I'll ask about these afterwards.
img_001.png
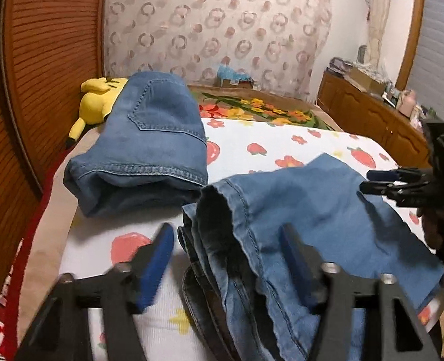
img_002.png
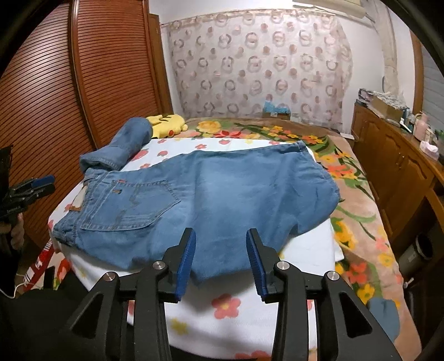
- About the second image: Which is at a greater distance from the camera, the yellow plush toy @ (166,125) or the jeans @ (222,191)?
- the yellow plush toy
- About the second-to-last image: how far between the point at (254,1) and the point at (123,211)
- ~2.05m
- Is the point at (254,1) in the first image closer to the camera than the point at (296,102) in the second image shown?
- yes
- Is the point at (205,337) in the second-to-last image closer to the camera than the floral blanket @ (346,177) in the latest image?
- yes
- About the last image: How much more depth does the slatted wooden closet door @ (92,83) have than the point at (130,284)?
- ~0.57m
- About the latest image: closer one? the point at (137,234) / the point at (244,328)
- the point at (244,328)
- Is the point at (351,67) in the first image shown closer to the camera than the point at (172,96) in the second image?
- yes
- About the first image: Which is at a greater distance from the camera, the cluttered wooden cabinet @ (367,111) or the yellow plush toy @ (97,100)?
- the cluttered wooden cabinet
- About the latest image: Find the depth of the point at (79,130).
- ~0.67m
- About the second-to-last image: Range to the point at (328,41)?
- ~1.60m
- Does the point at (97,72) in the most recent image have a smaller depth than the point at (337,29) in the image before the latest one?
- yes
